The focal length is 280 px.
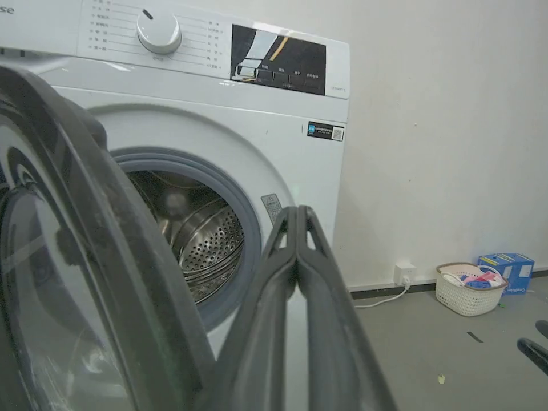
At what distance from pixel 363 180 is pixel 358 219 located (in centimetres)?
16.5

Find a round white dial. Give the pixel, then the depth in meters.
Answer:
[158, 31], 0.366 meters

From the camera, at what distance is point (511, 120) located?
115.4cm

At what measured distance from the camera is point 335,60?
439mm

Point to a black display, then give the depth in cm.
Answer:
[277,56], 41.6 cm

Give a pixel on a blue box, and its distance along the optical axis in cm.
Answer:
(509,270), 126.7 cm

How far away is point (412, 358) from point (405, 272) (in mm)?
414

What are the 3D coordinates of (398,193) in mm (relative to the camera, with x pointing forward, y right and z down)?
(1153, 533, -49)

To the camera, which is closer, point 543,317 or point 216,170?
point 216,170

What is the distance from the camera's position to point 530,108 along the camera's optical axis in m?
1.16

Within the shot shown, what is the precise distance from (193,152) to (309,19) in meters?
0.75

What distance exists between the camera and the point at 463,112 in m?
1.10

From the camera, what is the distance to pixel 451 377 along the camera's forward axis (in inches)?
32.59

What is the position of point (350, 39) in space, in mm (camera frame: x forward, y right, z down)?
(935, 264, -584)

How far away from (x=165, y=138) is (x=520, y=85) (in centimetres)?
151.7

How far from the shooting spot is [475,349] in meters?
0.94

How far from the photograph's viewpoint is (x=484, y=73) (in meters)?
1.07

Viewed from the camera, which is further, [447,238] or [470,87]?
[447,238]

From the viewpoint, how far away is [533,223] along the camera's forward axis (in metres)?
1.36

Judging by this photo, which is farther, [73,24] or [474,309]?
[474,309]
